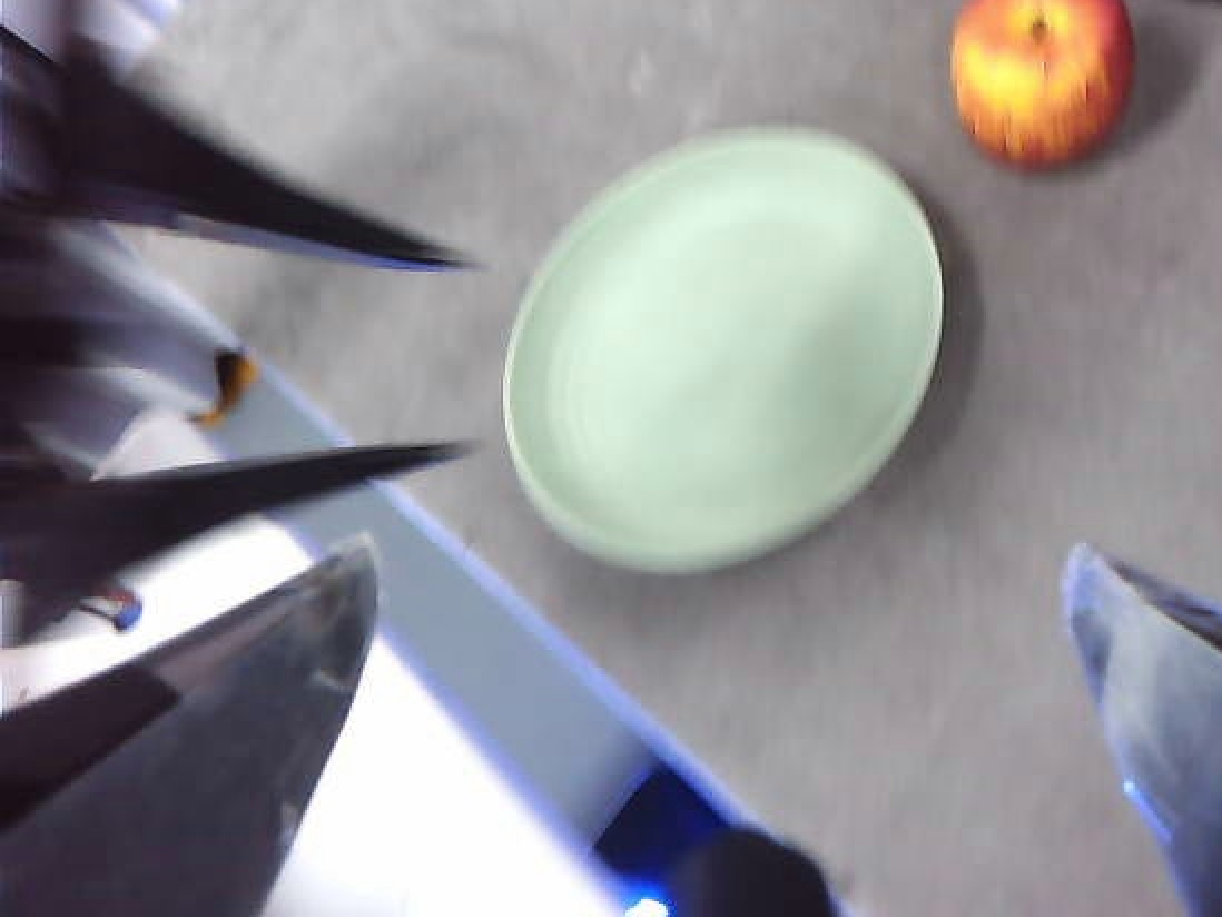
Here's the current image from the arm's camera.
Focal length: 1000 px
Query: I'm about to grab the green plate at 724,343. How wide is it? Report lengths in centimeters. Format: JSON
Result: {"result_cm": 20.6}
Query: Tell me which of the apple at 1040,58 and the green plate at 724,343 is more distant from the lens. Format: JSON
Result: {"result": "green plate"}
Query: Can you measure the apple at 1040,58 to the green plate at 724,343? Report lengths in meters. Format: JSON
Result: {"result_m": 0.173}
